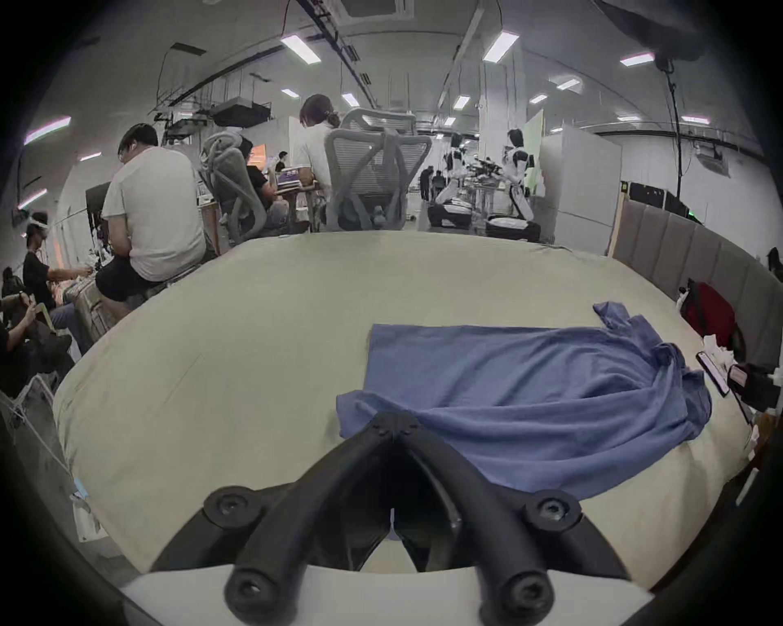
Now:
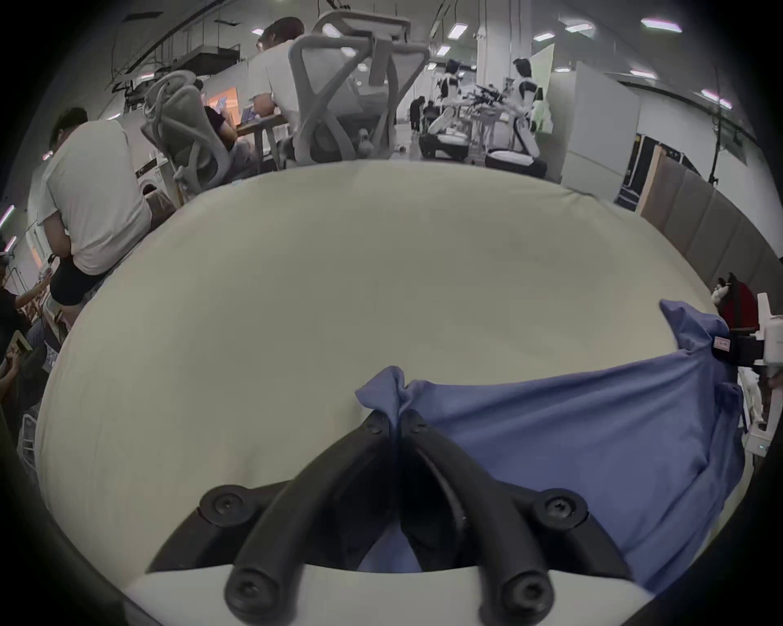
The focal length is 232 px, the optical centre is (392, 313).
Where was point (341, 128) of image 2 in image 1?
[361, 204]
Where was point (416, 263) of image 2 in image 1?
[419, 290]
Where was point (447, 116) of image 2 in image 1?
[452, 187]
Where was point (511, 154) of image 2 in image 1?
[508, 220]
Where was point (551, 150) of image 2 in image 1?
[544, 212]
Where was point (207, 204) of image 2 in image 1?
[261, 248]
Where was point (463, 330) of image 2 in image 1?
[442, 316]
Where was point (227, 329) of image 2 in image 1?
[313, 313]
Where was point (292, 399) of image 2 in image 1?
[358, 337]
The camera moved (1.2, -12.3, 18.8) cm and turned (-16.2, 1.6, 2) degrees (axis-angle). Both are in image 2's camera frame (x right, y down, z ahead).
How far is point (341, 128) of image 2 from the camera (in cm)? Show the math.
Same point in image 1: (361, 204)
Lens distortion: too large to triangulate
Depth: about 65.9 cm
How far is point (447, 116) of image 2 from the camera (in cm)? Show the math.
Same point in image 1: (452, 187)
Lens distortion: too large to triangulate
Depth: about 233.6 cm
